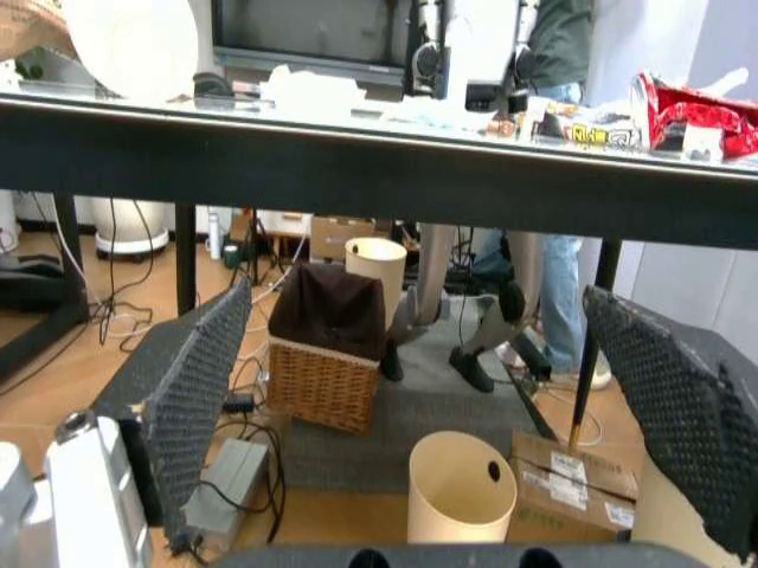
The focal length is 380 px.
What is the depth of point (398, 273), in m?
1.511
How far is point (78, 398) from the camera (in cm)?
130.2
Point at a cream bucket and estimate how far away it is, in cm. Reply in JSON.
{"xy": [461, 488], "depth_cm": 91.9}
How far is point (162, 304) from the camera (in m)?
1.926
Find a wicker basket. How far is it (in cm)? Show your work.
Pixel: (322, 376)
Endpoints: (269, 375), (372, 399)
Size in the image = √((372 − 269)² + (399 − 375)²) = 106 px
True size ≈ 29.5 cm
Distance = focal length × true size / size in the image = 380 × 29.5 / 106 = 105.8 cm
